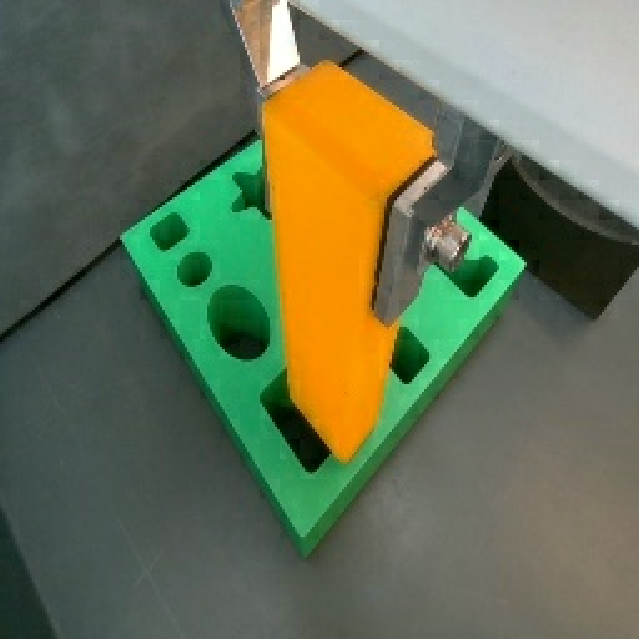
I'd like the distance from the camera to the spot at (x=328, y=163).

11.5 centimeters or so.

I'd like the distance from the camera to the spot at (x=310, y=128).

12.2 centimeters or so.

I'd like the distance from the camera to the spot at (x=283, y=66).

13.6 centimeters or so.

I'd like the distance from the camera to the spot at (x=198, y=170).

41.2 centimeters or so.

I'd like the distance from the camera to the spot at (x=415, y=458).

28.5 centimeters or so.

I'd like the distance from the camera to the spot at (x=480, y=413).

30.0 centimeters or so.

